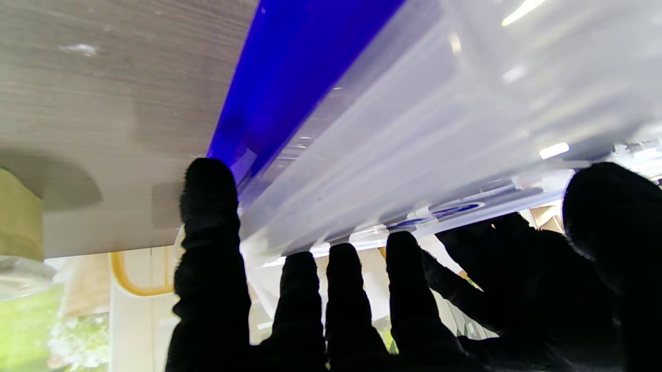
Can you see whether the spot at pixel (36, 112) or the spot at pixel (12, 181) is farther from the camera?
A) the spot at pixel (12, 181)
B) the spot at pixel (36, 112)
A)

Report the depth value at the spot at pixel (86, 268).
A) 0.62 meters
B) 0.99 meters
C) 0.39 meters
C)

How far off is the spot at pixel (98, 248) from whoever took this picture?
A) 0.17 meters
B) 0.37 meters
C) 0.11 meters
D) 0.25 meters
B)

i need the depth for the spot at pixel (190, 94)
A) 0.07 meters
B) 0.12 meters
B)

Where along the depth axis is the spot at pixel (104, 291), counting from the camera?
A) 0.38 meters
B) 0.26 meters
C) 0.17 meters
A)

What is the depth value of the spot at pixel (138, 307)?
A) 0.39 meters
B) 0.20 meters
A)

